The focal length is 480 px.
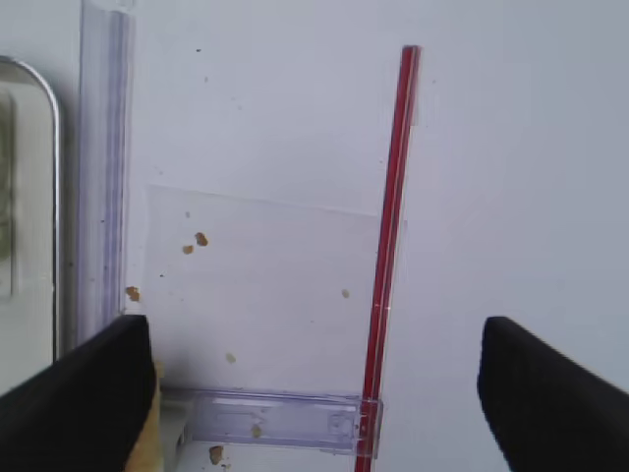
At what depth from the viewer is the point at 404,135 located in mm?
282

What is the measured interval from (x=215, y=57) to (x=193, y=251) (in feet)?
0.372

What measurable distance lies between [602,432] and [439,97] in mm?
233

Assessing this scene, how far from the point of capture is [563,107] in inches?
11.11

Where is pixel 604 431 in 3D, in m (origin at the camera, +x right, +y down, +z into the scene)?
(0.043, 0.031, 0.072)

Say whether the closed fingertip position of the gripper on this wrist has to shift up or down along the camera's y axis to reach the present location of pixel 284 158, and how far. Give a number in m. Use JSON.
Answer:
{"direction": "up", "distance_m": 0.070}

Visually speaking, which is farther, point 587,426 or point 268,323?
point 268,323

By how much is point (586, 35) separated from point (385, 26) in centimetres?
11.5

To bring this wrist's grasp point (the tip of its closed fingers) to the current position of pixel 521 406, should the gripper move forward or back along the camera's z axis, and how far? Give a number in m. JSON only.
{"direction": "back", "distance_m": 0.021}

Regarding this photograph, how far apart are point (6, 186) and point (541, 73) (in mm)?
312

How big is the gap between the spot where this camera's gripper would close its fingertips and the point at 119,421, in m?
0.046

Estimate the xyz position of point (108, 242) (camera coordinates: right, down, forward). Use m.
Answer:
(-0.124, 0.013, 0.286)

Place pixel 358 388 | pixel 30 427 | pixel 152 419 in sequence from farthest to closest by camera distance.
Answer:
pixel 358 388
pixel 152 419
pixel 30 427

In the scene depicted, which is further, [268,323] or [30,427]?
[268,323]

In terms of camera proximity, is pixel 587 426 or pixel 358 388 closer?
pixel 587 426

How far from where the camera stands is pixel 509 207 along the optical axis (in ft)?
0.953

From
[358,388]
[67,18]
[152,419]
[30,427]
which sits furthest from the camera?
[358,388]

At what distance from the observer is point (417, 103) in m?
0.280

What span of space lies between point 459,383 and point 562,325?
7.3 cm

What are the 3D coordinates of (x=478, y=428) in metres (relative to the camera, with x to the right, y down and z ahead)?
(0.104, 0.134, 0.313)

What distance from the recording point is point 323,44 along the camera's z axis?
0.896 feet

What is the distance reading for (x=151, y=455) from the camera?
0.222m

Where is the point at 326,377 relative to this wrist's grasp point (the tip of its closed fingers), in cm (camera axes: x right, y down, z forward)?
(0.6, 6.6, 18.5)

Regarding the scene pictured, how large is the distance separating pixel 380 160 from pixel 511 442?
0.654 feet

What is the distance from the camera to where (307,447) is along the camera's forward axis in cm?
31.2

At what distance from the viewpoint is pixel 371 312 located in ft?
0.979

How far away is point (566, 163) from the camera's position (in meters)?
0.287
